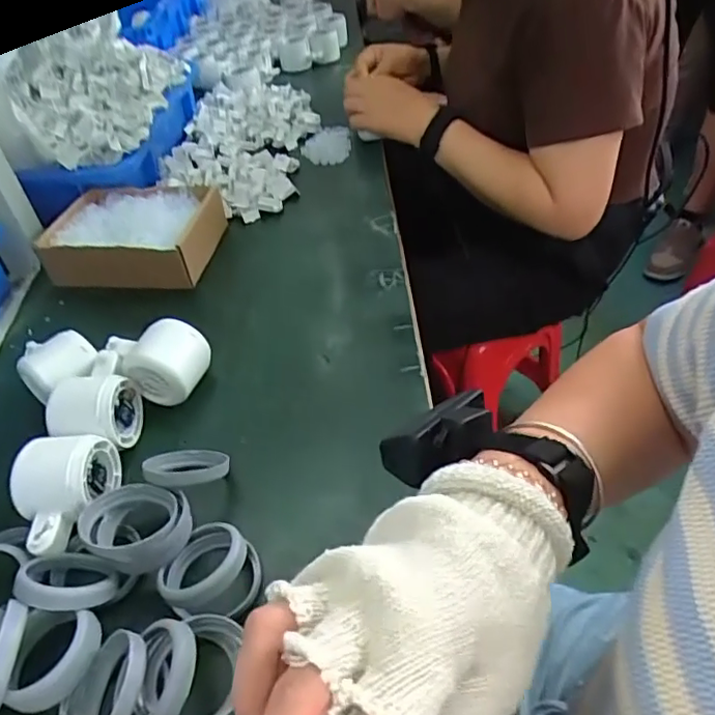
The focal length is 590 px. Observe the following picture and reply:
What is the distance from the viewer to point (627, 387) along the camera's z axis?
329 millimetres

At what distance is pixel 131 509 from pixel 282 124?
0.65 metres

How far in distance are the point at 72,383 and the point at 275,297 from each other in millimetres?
201

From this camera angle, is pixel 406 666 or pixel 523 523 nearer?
pixel 406 666

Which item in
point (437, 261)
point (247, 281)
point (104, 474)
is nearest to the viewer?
point (104, 474)

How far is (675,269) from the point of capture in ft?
5.83

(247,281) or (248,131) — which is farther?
(248,131)

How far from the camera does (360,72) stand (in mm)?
808

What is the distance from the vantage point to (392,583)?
207 mm

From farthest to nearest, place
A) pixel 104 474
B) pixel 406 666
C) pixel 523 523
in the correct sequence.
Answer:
pixel 104 474 > pixel 523 523 > pixel 406 666

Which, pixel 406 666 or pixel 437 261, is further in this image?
pixel 437 261

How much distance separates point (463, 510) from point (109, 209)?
59.8cm

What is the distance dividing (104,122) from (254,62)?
16.30 inches

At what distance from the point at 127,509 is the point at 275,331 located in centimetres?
21.0

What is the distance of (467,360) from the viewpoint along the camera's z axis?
39.59 inches

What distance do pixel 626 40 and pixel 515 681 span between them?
79.9cm

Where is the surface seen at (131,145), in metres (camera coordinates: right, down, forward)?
(-0.271, -0.254, 0.700)

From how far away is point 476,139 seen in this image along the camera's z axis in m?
0.72

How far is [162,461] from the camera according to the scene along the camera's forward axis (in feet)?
1.42

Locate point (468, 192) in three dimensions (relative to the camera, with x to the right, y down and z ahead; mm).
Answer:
(144, -214, 757)

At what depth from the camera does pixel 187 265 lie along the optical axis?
601 millimetres

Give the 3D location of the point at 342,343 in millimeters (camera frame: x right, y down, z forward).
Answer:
(-13, -12, 521)

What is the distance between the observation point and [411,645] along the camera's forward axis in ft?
0.64
